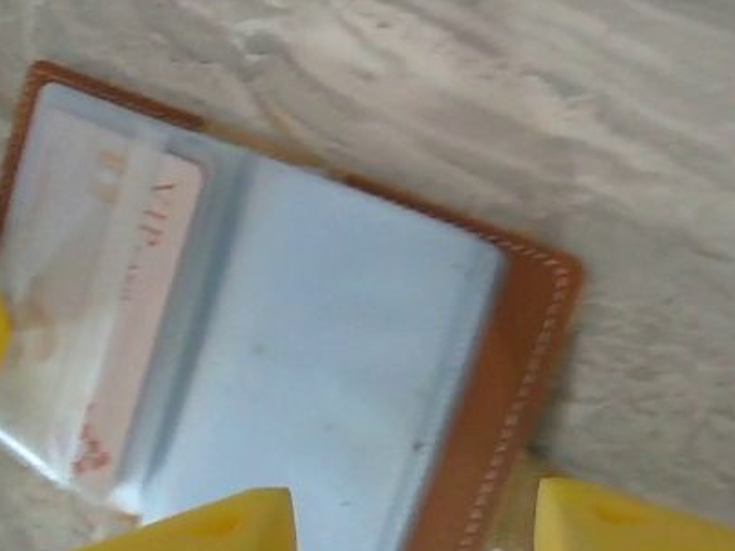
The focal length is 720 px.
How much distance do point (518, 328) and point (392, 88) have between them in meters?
0.062

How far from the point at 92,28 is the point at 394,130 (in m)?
0.096

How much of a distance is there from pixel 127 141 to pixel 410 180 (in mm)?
70

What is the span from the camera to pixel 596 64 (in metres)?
0.144

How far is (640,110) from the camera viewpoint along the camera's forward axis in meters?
0.141

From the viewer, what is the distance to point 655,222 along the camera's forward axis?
14.0 cm

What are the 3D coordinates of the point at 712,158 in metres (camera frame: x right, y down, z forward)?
(0.068, -0.023, 0.135)

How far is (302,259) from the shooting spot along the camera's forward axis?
161 mm

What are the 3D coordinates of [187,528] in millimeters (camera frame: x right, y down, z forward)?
(-20, 28, 81)

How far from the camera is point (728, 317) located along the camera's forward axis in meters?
0.135

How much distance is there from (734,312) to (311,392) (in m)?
0.089

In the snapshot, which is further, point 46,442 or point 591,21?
point 46,442

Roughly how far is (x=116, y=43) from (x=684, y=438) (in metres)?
0.171

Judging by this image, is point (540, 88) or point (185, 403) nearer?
point (540, 88)

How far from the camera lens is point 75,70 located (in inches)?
7.87

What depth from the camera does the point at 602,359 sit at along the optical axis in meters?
0.144

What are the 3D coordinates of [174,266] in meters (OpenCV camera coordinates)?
(-0.044, -0.002, 0.168)

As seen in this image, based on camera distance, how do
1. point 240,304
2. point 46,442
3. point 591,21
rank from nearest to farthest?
point 591,21 < point 240,304 < point 46,442

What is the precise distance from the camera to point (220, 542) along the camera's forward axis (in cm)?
7.7

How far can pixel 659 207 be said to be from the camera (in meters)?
0.139

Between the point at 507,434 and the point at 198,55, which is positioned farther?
the point at 198,55

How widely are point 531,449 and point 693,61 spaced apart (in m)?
0.085

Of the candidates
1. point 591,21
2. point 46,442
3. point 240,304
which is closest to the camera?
point 591,21
